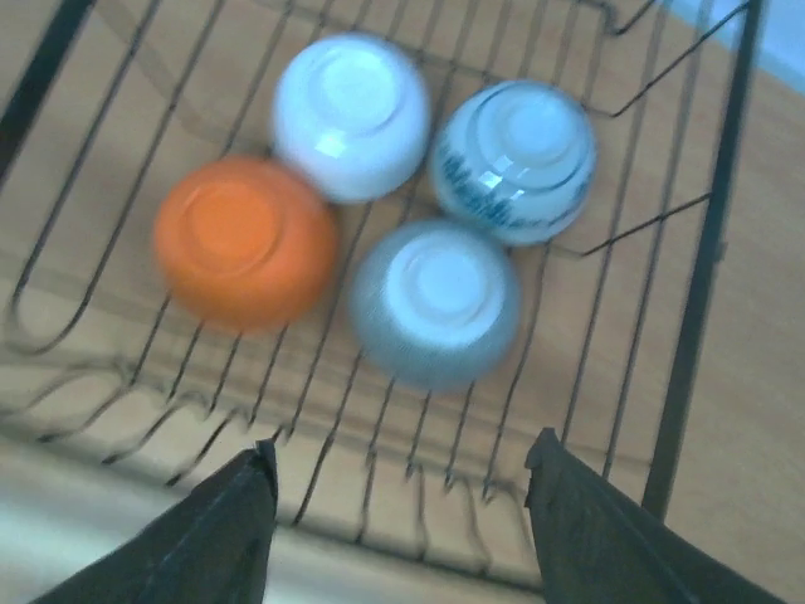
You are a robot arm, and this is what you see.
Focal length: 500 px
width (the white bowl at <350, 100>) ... 104mm
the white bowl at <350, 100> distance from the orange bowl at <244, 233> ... 107mm
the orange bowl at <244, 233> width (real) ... 106mm
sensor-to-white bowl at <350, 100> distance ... 308mm
